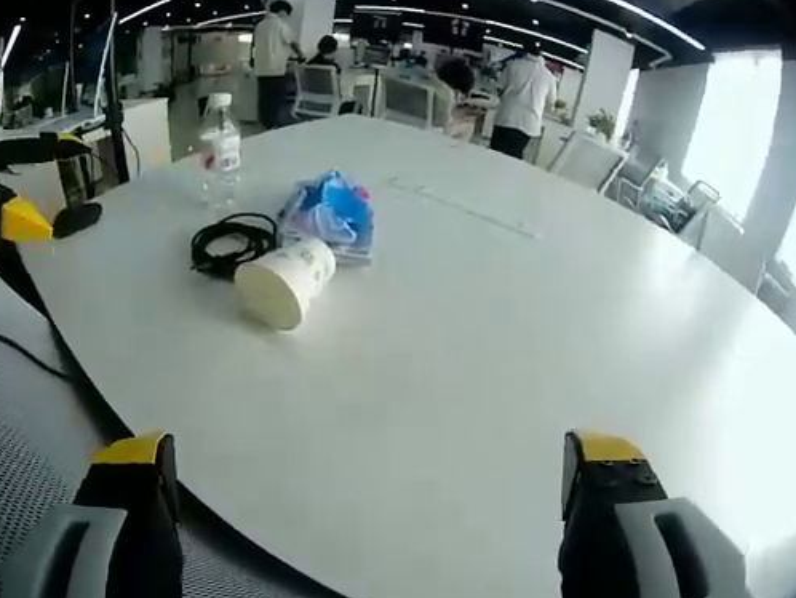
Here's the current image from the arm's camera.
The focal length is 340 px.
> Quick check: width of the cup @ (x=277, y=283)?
65mm
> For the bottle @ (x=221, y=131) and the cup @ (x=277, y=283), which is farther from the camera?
The bottle
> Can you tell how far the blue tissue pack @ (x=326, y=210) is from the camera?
391mm
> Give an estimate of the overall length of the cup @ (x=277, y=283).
98mm
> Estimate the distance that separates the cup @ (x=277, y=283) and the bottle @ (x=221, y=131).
292mm
